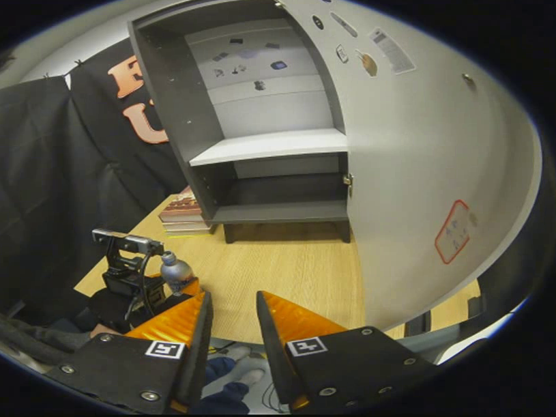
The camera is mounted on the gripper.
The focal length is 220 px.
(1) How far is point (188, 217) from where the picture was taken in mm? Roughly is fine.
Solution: 737 millimetres.
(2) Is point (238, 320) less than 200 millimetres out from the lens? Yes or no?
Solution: No.
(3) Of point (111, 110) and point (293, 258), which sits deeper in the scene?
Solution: Point (111, 110).
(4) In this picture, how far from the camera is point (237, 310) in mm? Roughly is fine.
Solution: 471 millimetres.
